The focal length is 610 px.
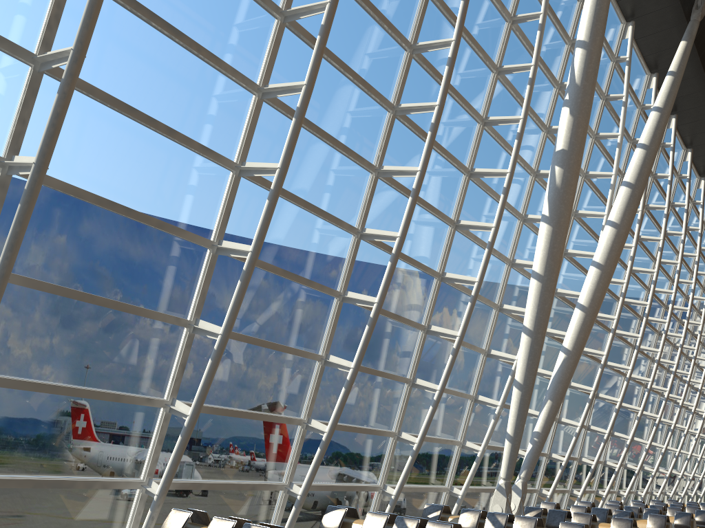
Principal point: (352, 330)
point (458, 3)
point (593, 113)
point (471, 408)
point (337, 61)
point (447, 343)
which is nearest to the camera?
point (337, 61)

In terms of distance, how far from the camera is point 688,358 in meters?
28.7

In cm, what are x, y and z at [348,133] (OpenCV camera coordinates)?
(-7, -318, 981)

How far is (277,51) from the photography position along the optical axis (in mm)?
8408

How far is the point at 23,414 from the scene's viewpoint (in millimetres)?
6849

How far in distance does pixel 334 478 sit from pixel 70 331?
5705 mm

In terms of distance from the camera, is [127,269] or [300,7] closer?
[127,269]

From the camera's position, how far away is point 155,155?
7.46 meters

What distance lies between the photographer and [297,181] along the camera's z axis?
30.2ft

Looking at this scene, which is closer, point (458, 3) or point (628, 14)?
point (458, 3)

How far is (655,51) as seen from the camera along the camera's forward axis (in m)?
17.9

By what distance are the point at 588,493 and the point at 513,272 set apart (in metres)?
11.4

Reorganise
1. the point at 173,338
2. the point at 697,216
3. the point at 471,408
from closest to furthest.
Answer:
the point at 173,338
the point at 471,408
the point at 697,216

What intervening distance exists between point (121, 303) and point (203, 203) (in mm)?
1738

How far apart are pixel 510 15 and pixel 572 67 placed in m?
1.82

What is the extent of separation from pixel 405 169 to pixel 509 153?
467 cm

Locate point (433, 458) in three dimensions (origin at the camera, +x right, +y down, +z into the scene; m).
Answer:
(1.81, 2.90, 13.60)

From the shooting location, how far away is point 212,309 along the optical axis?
8.48 metres

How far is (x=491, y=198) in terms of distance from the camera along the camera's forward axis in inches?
529

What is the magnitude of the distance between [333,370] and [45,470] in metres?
4.84

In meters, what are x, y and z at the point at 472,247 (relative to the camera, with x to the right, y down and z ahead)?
(2.61, -1.80, 13.21)

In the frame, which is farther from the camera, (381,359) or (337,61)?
(381,359)

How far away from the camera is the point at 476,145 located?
1247 centimetres
